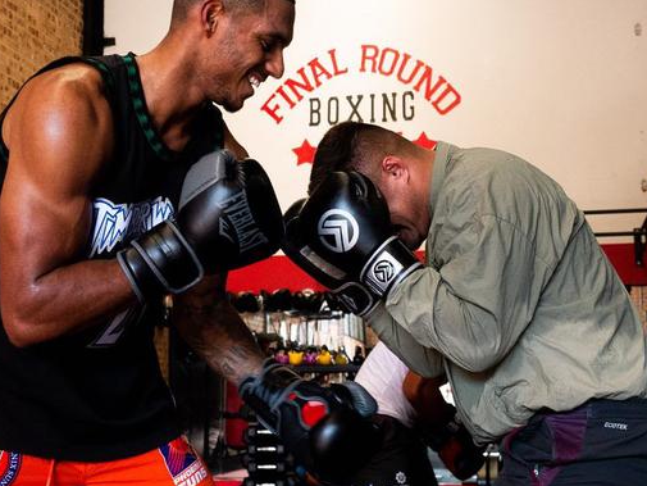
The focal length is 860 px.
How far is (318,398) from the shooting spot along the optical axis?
1.97 metres

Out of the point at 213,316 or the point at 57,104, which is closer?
the point at 57,104

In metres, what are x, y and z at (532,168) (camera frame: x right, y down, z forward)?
(0.48, -0.17, 1.99)

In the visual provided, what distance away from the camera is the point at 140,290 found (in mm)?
1616

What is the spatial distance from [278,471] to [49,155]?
425 centimetres

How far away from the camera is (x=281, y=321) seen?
6.99m

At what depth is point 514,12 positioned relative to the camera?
7100mm

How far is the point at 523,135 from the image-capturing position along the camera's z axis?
6.90 metres

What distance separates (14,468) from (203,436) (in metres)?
5.92

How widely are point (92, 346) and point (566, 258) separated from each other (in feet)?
3.48

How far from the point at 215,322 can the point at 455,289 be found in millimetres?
677

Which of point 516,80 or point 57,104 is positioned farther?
point 516,80

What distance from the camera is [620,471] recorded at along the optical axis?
1.80m

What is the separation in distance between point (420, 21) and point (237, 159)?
5552mm

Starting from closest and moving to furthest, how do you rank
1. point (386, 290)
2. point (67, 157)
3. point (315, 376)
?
1. point (67, 157)
2. point (386, 290)
3. point (315, 376)

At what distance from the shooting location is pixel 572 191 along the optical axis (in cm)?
674

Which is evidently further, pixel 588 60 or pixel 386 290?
pixel 588 60

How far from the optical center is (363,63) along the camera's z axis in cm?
731

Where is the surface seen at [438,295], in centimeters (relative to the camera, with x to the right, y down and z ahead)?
(25, 11, 186)

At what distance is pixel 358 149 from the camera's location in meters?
2.21

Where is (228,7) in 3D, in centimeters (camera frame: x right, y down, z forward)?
(-22, -54, 197)

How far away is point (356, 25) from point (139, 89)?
5.72 m

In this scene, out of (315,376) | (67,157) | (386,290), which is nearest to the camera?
(67,157)
